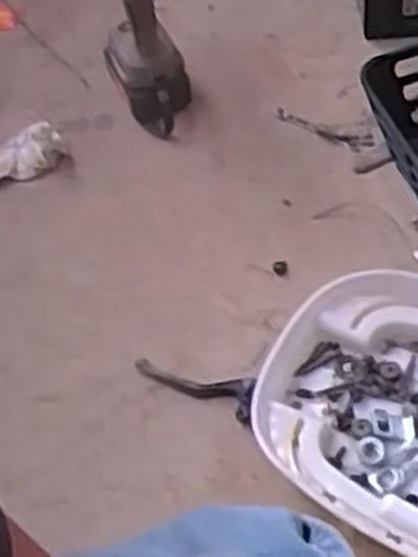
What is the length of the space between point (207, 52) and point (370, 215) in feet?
1.083

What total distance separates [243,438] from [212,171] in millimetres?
336

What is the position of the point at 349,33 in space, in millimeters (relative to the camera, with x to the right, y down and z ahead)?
(179, -312, 1181)

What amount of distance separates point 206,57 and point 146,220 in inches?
10.59

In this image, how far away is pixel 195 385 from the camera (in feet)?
3.045

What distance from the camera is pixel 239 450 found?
0.884m

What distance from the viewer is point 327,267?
1013mm

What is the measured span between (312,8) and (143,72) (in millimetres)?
278

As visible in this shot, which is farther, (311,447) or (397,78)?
(397,78)

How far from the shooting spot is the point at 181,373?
93.8cm

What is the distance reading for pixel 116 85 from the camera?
44.97 inches

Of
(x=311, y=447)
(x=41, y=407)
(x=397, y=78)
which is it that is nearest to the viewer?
(x=311, y=447)

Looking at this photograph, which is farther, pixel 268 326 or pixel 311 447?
pixel 268 326

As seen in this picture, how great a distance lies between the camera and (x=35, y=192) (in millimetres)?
1081

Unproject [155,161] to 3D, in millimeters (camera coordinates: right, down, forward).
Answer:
(-62, -138, 1107)

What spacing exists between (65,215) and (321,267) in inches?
11.44

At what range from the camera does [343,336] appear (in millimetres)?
926

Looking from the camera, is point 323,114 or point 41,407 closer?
point 41,407

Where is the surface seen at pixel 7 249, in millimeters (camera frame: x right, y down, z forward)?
(-220, -32, 1051)

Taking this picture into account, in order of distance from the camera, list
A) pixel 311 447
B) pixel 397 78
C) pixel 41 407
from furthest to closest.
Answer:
pixel 397 78 → pixel 41 407 → pixel 311 447

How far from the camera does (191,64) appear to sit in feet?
3.932

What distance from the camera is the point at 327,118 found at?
1.131m

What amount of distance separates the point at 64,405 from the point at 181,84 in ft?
1.322
